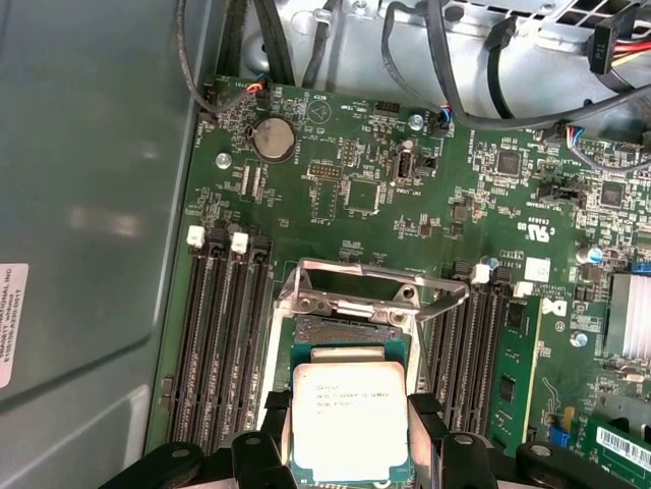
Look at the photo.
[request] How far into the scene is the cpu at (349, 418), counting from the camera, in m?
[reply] It's 0.150 meters away.
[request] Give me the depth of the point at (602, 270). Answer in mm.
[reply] 210 millimeters, roughly.
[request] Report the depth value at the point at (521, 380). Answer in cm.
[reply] I'd estimate 17.8 centimeters.
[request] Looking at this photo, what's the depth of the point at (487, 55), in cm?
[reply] I'd say 22.4 centimeters.
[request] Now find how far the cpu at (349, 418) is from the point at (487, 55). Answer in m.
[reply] It comes to 0.204 meters.
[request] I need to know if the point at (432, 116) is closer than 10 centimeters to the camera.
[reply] no
